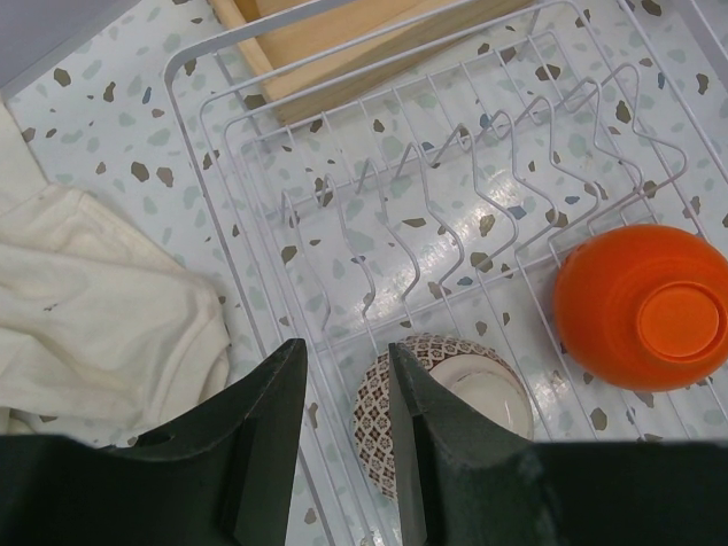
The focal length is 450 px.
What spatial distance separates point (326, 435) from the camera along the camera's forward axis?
13.09 inches

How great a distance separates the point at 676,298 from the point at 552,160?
0.159 meters

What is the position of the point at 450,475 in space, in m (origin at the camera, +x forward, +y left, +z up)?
(0.044, -0.009, -0.020)

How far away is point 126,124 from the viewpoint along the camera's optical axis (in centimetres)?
38.7

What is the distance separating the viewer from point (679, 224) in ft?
1.147

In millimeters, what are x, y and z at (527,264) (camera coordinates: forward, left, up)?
(346, -128, 7)

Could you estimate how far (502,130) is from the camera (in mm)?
371

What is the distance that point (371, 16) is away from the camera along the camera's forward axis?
1.277 feet

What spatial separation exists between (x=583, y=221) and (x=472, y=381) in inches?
7.47

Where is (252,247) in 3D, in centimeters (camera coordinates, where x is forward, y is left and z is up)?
(36.4, 9.0, 2.1)

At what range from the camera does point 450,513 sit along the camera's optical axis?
0.176 ft

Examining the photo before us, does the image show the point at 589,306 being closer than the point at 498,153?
Yes

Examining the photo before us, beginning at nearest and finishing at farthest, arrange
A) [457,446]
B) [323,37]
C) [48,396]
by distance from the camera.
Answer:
[457,446]
[48,396]
[323,37]

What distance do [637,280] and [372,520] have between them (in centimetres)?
24.2

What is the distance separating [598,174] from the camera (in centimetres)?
36.0

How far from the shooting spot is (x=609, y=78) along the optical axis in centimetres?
37.2

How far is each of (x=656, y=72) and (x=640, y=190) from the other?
4.32 inches

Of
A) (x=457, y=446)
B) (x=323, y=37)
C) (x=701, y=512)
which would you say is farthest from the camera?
(x=323, y=37)

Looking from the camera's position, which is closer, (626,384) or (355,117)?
(626,384)

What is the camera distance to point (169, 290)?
32.4cm

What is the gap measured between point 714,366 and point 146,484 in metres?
0.314

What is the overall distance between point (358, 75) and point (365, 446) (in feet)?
0.896

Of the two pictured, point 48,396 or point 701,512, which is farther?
point 48,396
